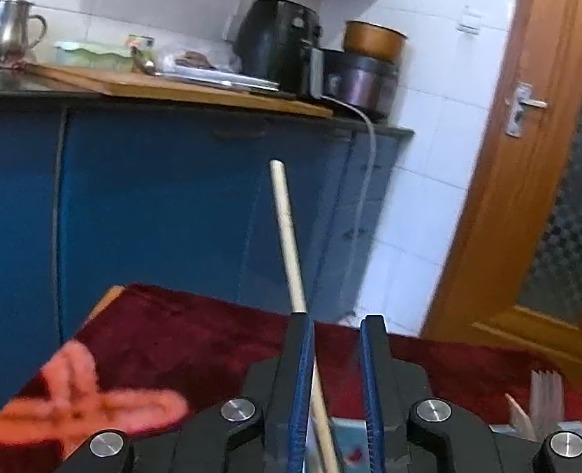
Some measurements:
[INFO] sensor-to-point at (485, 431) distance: 2.8 in
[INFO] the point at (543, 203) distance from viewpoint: 47.9 in
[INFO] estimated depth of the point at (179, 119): 27.4 in
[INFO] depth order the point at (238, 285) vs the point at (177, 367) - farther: The point at (238, 285)
